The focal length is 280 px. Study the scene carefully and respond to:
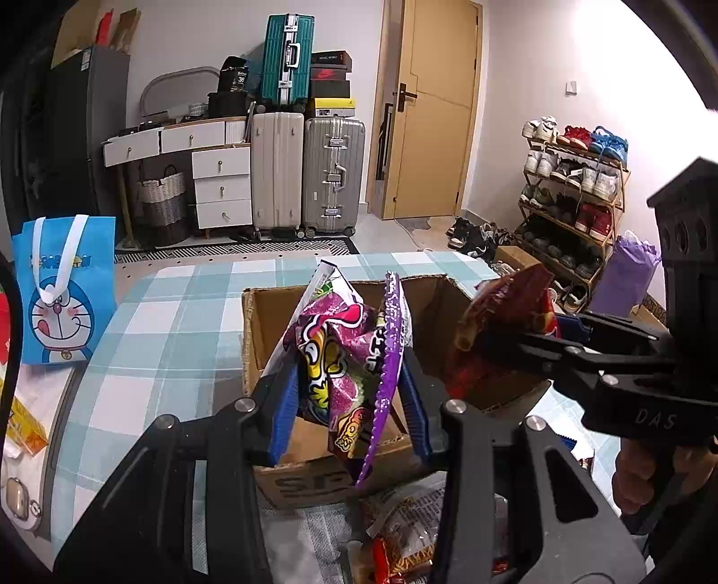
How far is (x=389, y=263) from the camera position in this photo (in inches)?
20.74

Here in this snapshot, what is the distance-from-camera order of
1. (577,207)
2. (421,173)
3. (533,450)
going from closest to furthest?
(533,450)
(577,207)
(421,173)

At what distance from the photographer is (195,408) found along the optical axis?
0.229m

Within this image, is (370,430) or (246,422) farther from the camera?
(370,430)

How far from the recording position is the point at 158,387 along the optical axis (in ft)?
0.781

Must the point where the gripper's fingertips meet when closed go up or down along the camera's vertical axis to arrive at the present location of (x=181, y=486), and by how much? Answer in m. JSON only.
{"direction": "down", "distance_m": 0.022}

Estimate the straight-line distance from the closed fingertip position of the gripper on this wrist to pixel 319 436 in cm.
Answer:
13.7

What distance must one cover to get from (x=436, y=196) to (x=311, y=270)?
2.314 metres

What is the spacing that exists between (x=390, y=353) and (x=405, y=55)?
239.7 cm

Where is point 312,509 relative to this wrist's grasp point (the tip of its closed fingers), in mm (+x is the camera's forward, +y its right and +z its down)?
(32, -31, 144)

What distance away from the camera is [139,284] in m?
0.397

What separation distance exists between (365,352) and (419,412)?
31 millimetres

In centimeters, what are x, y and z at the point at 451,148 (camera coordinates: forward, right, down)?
(227.0, 94.6, -126.0)

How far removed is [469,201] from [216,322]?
287.9cm

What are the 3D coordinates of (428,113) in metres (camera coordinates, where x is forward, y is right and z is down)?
(1.970, 0.658, -1.432)

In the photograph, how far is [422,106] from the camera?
1.906m

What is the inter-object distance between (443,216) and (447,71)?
4.760 feet

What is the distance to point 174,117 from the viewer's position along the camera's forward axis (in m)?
1.404

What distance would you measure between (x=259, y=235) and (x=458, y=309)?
5.379ft

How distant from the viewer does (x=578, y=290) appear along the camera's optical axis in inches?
49.03

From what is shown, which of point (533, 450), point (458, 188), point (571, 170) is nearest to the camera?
point (533, 450)

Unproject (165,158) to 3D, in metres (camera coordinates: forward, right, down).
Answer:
(1.603, -1.420, -0.949)

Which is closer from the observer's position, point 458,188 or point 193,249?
point 193,249

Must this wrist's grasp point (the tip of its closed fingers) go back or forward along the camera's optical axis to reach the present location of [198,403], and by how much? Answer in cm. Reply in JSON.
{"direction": "forward", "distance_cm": 10.3}

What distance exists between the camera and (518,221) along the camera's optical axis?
2.010 meters

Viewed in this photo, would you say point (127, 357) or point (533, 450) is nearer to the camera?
point (533, 450)

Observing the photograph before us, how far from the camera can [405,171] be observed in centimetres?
215.6
